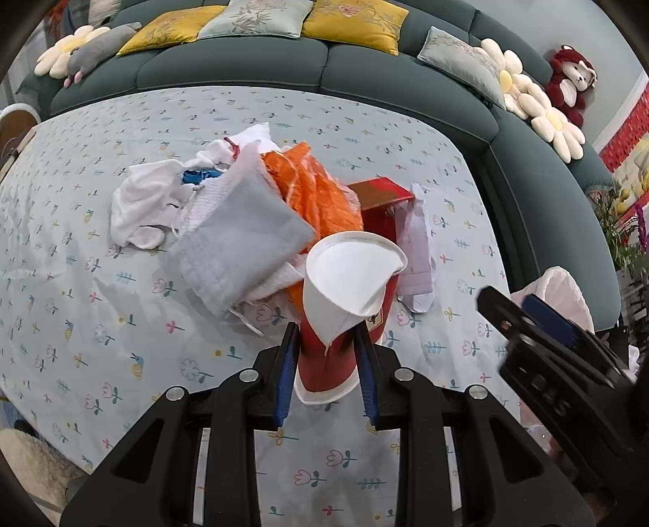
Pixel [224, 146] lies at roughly 21.8 cm from the camera.
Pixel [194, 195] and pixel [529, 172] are 91.1 cm apart.
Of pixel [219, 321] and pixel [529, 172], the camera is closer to pixel [219, 321].
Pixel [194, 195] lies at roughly 18.7 cm from the camera.
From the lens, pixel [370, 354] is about 8.7 cm away.
